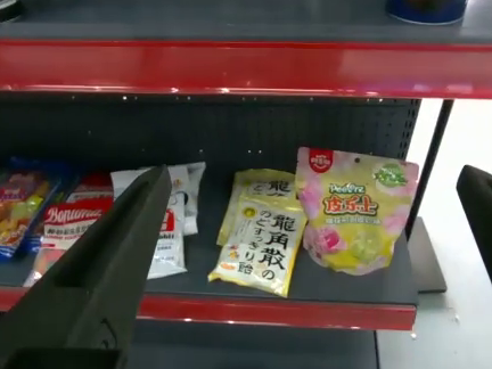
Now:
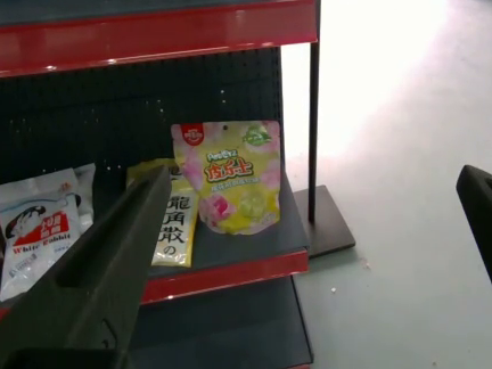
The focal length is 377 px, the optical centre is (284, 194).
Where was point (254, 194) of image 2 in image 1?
[371, 235]
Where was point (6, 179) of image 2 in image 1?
[126, 165]
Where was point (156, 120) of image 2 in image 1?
[276, 130]
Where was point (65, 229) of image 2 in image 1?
[170, 228]
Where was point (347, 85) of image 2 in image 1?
[463, 111]
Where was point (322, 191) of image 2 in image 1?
[419, 224]
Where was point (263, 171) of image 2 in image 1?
[388, 214]
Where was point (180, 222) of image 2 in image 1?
[283, 246]
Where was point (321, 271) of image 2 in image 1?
hidden
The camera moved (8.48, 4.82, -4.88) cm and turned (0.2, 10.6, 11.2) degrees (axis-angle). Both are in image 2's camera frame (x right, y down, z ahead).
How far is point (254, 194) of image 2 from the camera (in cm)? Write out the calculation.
In image 1: (371, 235)
Lens distortion: small
Corrected for the turn = (371, 235) rotated by (-0.2, -10.6, -11.2) degrees = (306, 225)
Disparity in x = 306 - 254 = 52 px
Pixels from centre = 306 - 284 = 22 px
Depth = (focal length · move right - pixels from centre · move ahead) / disparity = (377 · 8.48 - 22 · (-4.88)) / 52 = (3196.96 - (-107.36)) / 52 = 3304.32 / 52 = 63.5 cm
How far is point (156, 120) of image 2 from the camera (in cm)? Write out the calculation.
In image 1: (276, 130)
Lens distortion: small
Corrected for the turn = (276, 130) rotated by (-0.2, -10.6, -11.2) degrees = (193, 140)
Disparity in x = 193 - 156 = 37 px
Pixels from centre = 193 - 284 = -91 px
Depth = (focal length · move right - pixels from centre · move ahead) / disparity = (377 · 8.48 - (-91) · (-4.88)) / 37 = (3196.96 - 444.08) / 37 = 2752.88 / 37 = 74.4 cm
